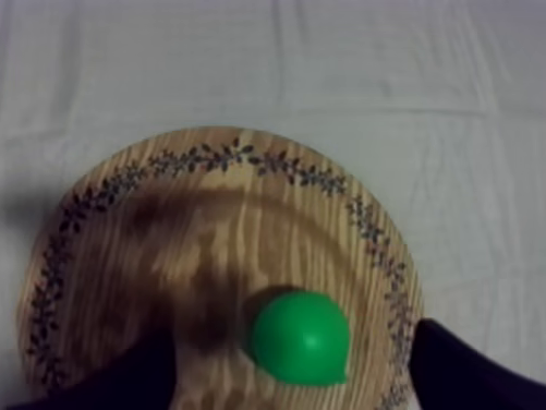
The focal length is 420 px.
the spot at (145,213) camera range - 12.4 in
the spot at (295,299) depth estimate - 11.4 in
range to the spot at (168,210) - 12.5 in
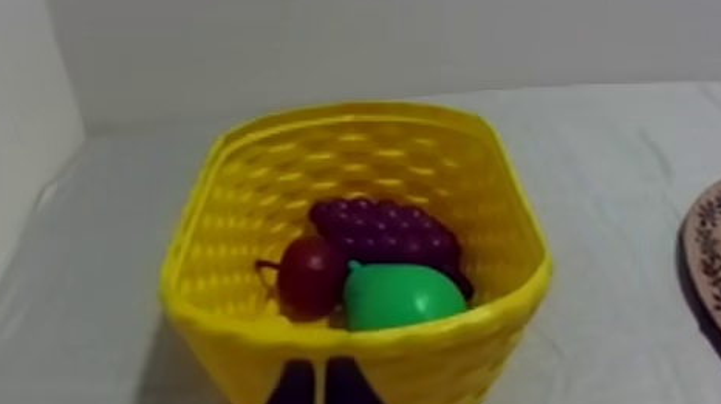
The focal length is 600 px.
the spot at (239,184) camera range - 15.9 in
the spot at (573,93) depth estimate - 26.4 in
range to the spot at (183,311) - 9.8 in
